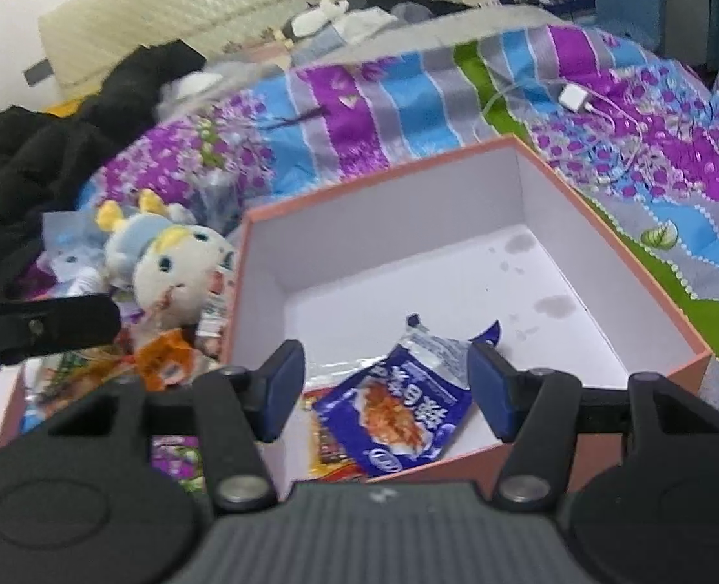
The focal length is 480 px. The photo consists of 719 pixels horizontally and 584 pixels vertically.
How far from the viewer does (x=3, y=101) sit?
67.81 inches

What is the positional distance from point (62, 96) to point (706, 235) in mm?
2308

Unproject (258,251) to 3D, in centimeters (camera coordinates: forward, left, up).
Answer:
(51.4, 11.0, 4.3)

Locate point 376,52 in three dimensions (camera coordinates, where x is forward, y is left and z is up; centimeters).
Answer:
(100.6, -3.5, 55.1)

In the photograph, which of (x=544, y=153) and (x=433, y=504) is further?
(x=544, y=153)

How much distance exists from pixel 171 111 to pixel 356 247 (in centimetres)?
72.9

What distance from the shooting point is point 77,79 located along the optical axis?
168.9 centimetres

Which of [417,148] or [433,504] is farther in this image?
[417,148]

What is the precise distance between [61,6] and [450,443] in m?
2.193

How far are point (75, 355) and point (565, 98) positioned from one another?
0.830 m

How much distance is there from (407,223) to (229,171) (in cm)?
32.6

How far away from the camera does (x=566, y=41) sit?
0.720 meters

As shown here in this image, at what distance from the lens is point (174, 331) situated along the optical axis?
48.6 cm

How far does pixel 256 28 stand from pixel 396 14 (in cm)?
78.3

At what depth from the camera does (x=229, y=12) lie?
167.0 centimetres

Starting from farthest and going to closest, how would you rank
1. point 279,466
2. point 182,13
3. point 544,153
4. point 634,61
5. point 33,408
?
1. point 182,13
2. point 634,61
3. point 544,153
4. point 33,408
5. point 279,466

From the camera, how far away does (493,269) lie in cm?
50.7

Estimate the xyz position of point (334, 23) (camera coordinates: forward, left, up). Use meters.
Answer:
(1.287, 0.085, 0.807)

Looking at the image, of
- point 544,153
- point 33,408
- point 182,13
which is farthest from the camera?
point 182,13

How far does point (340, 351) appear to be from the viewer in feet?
1.599

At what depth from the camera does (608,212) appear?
503 millimetres

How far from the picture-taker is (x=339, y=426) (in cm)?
40.2
